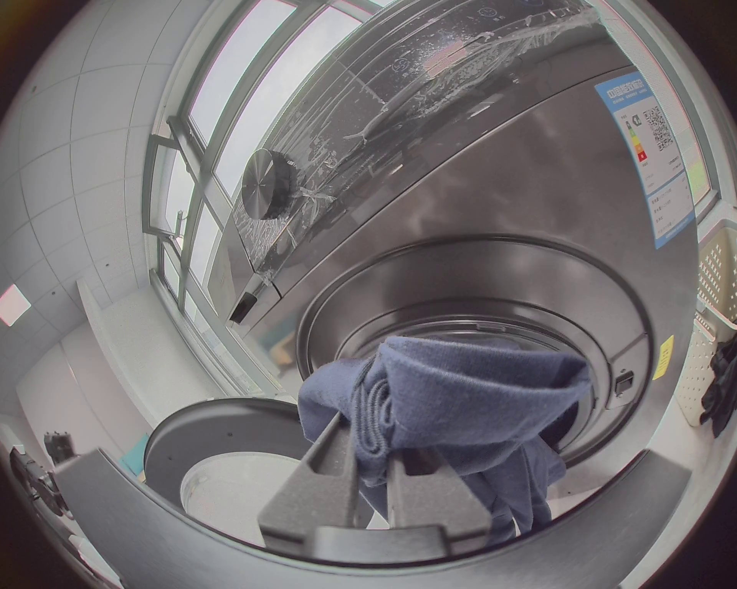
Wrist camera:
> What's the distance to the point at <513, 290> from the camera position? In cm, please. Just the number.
11.9
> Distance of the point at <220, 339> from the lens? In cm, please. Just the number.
209.1
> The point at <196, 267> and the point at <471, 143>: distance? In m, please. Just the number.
2.744
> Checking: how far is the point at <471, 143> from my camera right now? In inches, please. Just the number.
3.3
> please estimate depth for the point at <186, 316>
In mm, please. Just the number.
2746
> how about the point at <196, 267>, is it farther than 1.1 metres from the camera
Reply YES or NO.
YES.
